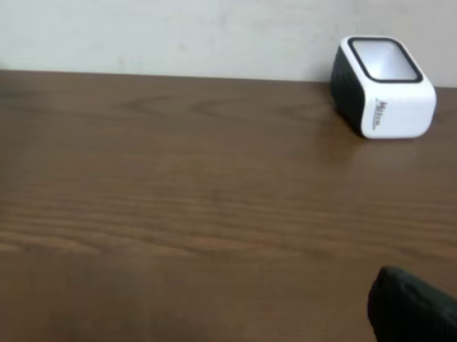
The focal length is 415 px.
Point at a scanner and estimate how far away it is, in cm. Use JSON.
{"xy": [385, 84], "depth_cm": 46.4}
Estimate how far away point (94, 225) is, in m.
0.346
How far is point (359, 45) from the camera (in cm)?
50.9
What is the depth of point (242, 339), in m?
0.263
